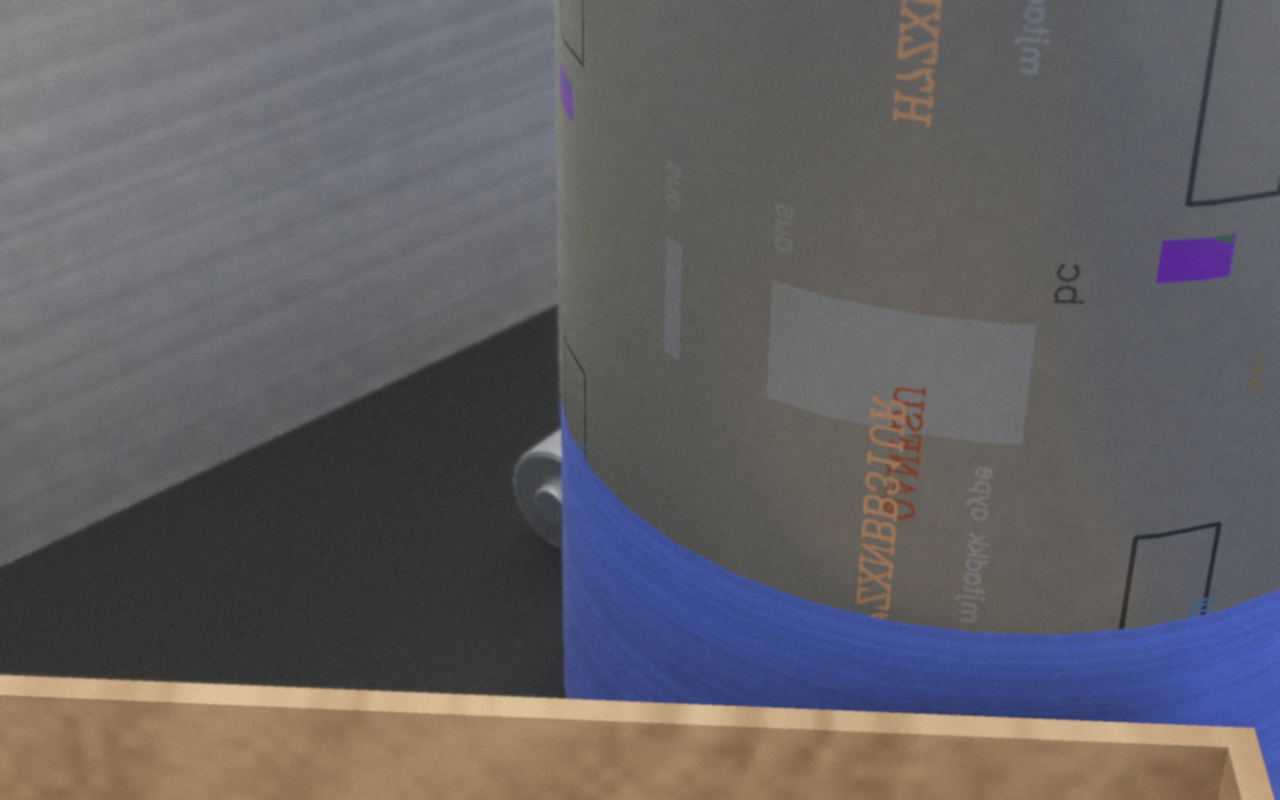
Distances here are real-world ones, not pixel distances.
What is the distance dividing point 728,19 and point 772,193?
0.049ft

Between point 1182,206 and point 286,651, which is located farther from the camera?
point 286,651

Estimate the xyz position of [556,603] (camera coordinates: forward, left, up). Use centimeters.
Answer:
(26.5, 1.0, -2.5)

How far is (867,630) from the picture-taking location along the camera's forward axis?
0.199m

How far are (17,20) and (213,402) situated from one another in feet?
0.204

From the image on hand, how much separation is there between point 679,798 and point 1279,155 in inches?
3.01

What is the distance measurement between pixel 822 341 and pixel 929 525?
0.020 meters

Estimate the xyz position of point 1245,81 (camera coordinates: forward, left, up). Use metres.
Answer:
(0.169, -0.047, 0.025)

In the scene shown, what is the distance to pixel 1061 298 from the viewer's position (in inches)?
6.99

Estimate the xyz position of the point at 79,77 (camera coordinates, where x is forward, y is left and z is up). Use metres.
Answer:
(0.252, 0.065, 0.037)

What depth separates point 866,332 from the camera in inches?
7.21

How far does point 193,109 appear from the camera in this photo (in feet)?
0.871

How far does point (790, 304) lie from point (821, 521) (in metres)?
0.021

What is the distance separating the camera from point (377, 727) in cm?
19.4

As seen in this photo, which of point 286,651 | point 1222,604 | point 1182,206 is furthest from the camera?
point 286,651

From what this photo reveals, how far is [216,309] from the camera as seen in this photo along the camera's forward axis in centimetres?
28.0

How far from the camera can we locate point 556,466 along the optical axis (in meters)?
0.268

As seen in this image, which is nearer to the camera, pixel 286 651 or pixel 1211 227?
pixel 1211 227

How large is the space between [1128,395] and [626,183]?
4.8cm

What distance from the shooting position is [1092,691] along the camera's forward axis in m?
0.200

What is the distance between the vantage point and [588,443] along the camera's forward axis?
0.217m

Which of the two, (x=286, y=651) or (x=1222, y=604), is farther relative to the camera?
(x=286, y=651)

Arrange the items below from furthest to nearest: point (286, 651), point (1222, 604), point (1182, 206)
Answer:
point (286, 651)
point (1222, 604)
point (1182, 206)
